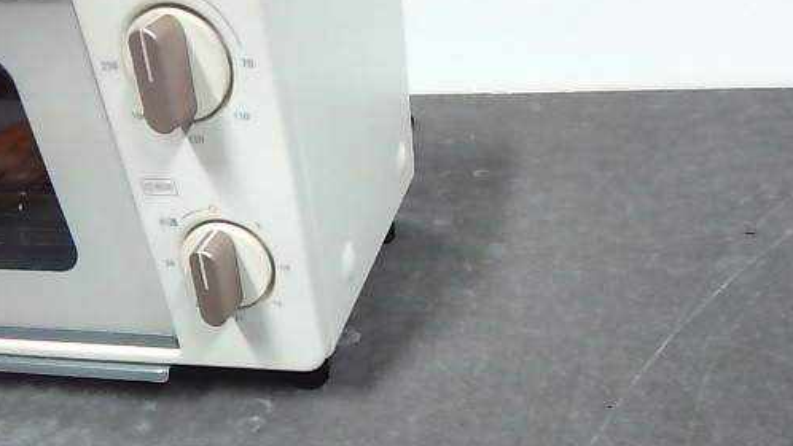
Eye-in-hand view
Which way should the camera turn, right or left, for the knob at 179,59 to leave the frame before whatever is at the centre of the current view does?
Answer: right
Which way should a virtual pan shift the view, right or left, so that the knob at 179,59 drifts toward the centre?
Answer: left
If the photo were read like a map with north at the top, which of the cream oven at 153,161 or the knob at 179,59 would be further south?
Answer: the cream oven
